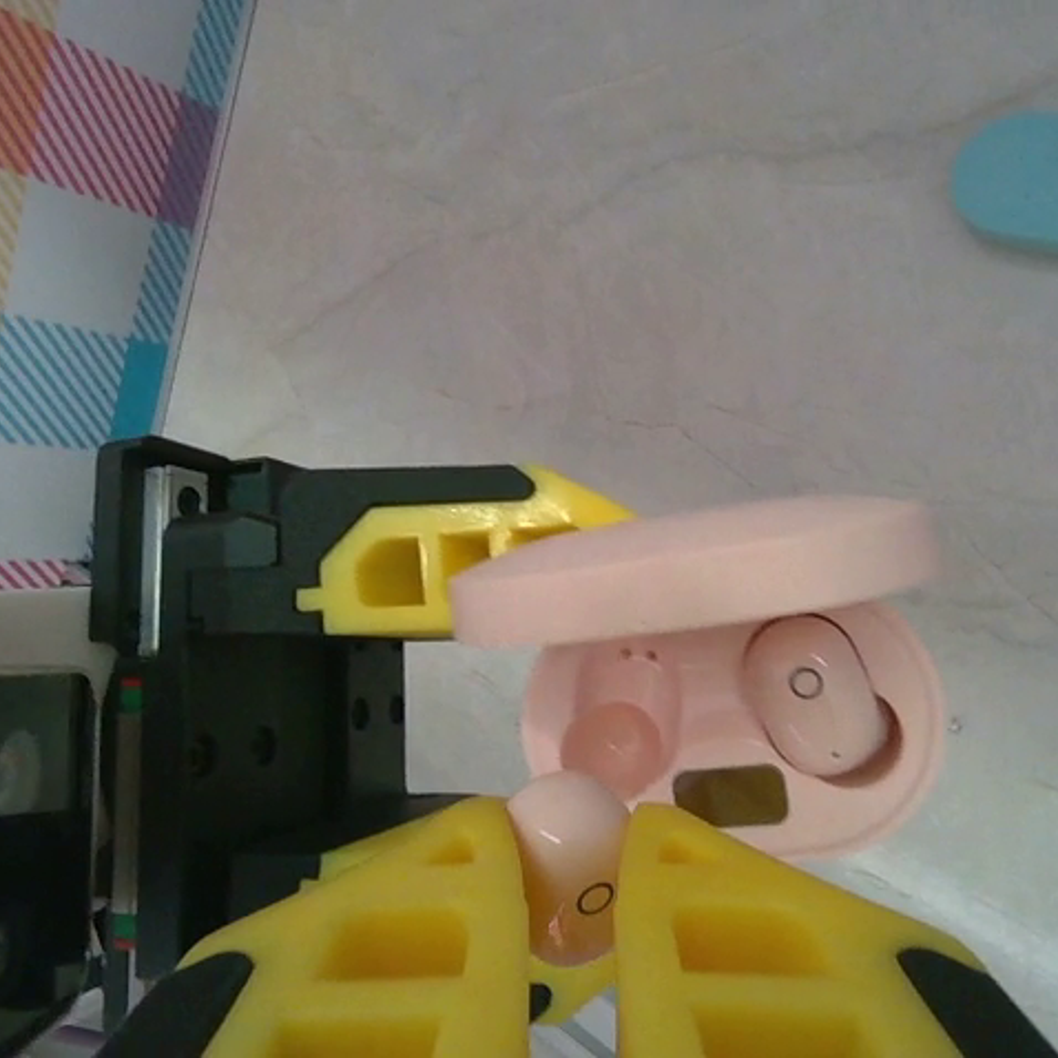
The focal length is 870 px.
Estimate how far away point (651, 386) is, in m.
0.391
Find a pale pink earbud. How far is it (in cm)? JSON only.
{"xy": [811, 693], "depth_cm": 11.1}
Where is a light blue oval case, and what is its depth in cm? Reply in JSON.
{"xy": [1045, 182], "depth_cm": 28.6}
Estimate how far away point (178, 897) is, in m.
0.127
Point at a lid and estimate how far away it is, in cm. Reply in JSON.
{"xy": [755, 561], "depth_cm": 8.7}
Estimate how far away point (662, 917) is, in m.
0.067
